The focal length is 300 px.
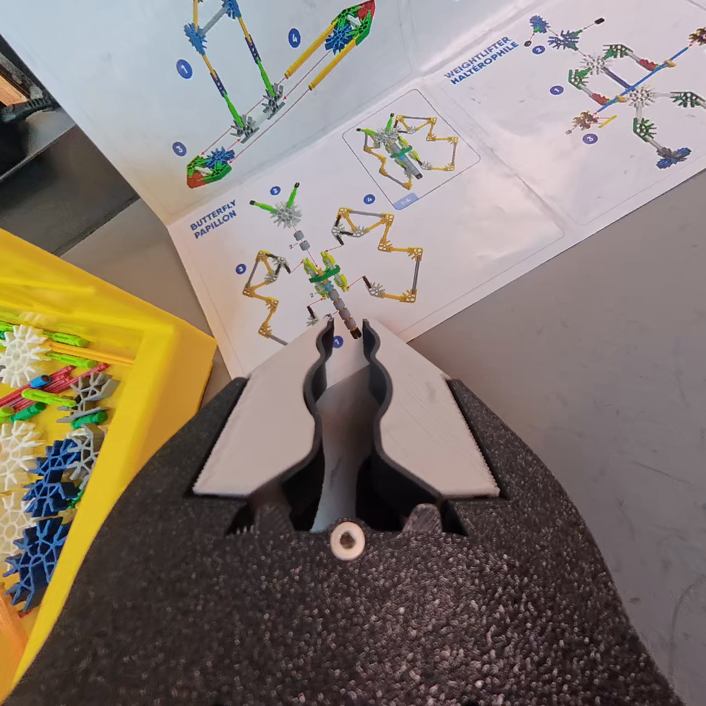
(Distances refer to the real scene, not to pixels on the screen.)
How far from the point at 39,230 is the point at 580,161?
0.362m

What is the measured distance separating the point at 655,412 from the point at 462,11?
0.244m

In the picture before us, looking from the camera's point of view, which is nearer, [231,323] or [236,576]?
[236,576]

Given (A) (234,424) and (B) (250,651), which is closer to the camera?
(B) (250,651)

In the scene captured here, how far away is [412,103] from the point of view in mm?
183

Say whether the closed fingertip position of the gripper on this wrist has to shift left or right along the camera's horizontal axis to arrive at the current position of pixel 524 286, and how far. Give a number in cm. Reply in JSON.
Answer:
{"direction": "right", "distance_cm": 8.3}

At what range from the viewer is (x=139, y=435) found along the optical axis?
0.108 metres

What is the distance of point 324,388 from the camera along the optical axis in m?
0.109

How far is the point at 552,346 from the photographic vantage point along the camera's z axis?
0.442 feet

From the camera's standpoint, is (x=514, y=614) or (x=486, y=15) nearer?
(x=514, y=614)

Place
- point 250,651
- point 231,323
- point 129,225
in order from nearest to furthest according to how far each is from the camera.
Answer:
point 250,651
point 231,323
point 129,225

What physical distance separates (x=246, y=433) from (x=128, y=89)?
0.158 meters

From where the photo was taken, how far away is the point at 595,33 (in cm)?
17.1

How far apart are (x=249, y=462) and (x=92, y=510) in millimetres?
78

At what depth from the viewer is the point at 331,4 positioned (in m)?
0.148

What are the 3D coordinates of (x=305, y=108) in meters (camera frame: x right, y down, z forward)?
(-0.028, -0.143, 0.174)

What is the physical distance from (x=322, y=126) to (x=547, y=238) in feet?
0.486

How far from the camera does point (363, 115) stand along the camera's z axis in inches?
7.41

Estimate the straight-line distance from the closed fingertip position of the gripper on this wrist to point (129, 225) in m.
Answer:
0.181

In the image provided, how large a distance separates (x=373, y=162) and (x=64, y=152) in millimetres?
261

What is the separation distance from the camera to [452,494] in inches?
2.51

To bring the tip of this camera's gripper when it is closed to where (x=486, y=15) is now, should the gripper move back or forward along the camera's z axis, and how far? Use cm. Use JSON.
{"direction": "forward", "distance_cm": 3.1}

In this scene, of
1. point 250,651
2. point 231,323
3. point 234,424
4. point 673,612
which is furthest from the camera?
point 231,323

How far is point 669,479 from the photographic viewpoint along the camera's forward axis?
0.114 metres

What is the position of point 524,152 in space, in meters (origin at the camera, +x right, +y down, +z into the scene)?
(0.093, -0.109, 0.161)

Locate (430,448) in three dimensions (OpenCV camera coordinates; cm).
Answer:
(1.9, 2.4, 7.4)

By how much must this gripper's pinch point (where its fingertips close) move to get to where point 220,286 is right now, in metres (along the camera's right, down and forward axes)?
(-0.079, -0.025, 0.025)
